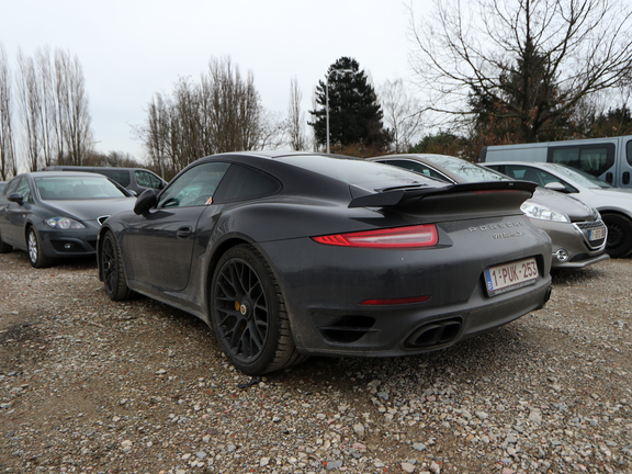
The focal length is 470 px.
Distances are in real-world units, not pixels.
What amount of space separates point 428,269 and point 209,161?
6.23 ft

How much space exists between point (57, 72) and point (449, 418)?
38.2 metres

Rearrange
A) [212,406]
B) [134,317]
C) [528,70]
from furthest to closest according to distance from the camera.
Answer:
[528,70] > [134,317] > [212,406]

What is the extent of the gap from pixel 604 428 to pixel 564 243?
10.1 ft

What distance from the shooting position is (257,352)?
2.53m

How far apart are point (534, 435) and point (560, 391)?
1.63 feet

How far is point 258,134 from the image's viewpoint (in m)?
26.1

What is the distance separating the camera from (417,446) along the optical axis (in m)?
1.94

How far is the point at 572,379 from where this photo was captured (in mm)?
2501

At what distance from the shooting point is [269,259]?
2.37 meters

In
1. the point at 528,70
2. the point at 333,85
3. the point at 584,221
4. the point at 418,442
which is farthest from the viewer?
the point at 333,85

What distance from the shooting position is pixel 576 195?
6.58 metres

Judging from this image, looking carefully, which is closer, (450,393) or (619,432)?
(619,432)

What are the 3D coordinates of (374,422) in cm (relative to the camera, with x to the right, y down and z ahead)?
(27, 85, 213)

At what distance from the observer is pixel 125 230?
3.98 metres

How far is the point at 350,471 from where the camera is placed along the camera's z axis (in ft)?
5.90

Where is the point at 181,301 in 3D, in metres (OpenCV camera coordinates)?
(-0.92, 0.44, 3.21)

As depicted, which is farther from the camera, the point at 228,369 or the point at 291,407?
the point at 228,369

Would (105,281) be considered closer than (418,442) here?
No

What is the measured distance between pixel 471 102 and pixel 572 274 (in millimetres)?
11949

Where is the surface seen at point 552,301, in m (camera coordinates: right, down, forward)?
(2.09, 0.57, 4.08)

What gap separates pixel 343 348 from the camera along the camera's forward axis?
219 centimetres

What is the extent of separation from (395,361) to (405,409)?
1.87 feet
